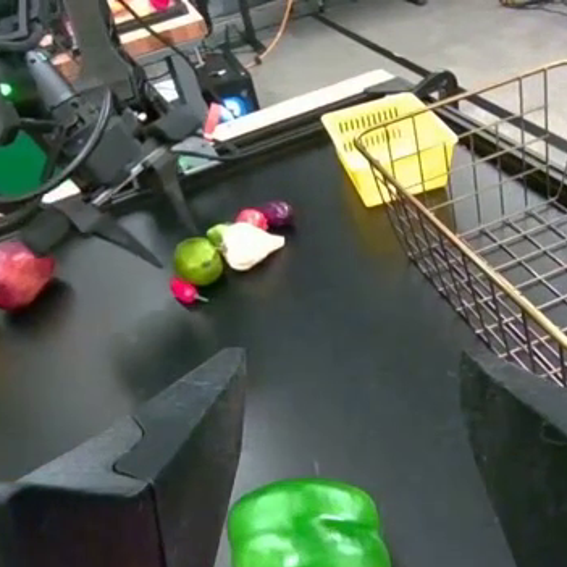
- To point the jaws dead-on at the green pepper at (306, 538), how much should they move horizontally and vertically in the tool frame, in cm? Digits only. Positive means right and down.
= (-1.5, 13.4)
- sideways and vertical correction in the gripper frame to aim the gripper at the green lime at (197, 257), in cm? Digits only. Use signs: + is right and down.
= (-12.3, 9.1)
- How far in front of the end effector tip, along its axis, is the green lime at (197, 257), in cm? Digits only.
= 37.8
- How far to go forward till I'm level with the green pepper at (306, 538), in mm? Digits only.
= 87
